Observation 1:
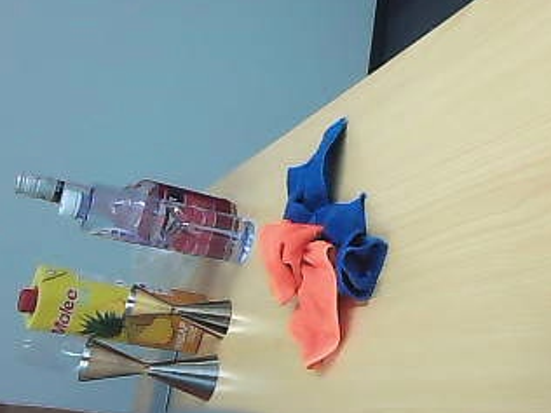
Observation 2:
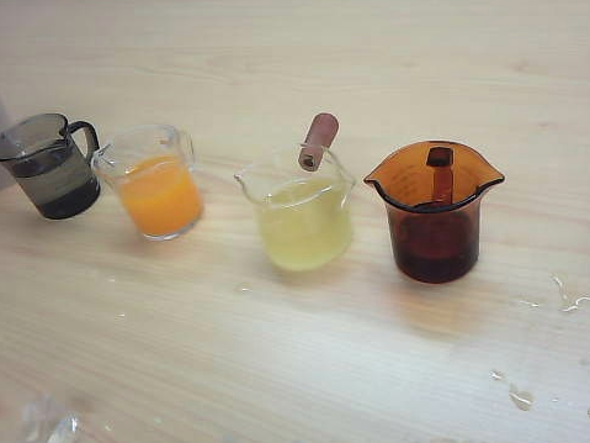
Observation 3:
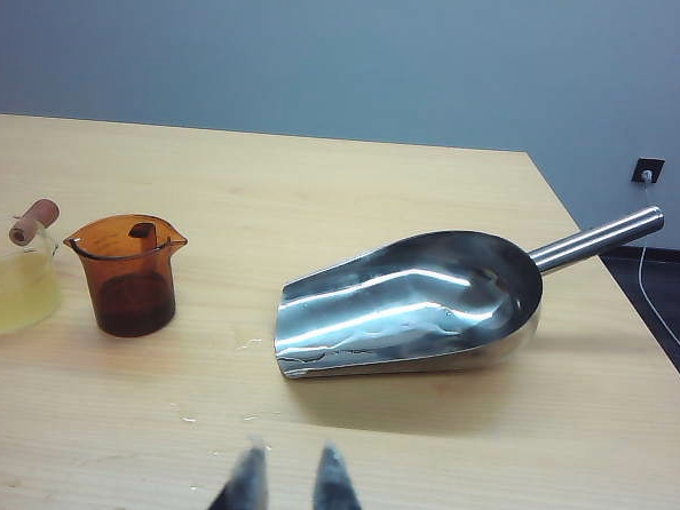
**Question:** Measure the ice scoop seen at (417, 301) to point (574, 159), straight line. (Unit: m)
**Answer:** roughly 1.666 metres

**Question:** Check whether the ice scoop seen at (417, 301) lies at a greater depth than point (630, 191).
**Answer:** no

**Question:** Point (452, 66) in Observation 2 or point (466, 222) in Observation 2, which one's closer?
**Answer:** point (466, 222) in Observation 2

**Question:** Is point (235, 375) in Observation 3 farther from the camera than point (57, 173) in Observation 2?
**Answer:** no

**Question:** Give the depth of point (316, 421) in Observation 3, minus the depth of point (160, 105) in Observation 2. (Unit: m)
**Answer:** -0.259 metres

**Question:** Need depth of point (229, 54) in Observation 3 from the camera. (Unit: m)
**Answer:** roughly 1.622 metres

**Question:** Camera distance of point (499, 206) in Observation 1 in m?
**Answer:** roughly 0.549 metres

